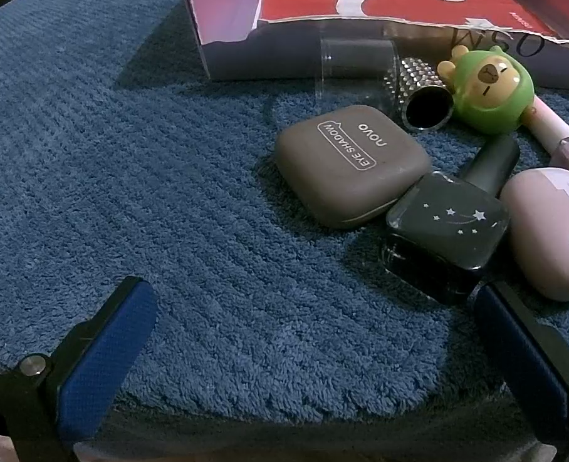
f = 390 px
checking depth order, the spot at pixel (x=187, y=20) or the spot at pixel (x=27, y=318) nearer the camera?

The spot at pixel (x=27, y=318).

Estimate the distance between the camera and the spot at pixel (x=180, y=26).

25.7 cm.

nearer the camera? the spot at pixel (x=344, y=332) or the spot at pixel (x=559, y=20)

The spot at pixel (x=344, y=332).

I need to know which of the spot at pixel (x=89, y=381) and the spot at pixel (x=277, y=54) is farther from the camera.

The spot at pixel (x=277, y=54).

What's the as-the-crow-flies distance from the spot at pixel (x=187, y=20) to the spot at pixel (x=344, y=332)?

26.4 cm.

